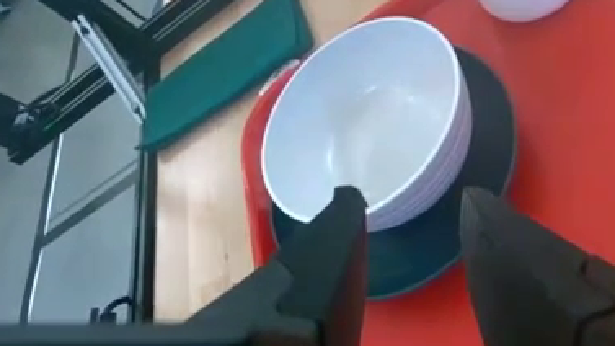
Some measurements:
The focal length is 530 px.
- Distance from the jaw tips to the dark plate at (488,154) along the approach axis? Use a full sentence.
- Depth-wise, along the approach, the dark plate at (488,154) lies in front of the fingers by 8 inches.
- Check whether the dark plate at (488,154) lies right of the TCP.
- Yes.
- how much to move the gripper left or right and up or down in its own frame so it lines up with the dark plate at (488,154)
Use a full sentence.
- In the gripper frame, pointing the fingers straight at the dark plate at (488,154) calls for a shift of 2 inches to the right and 3 inches down.
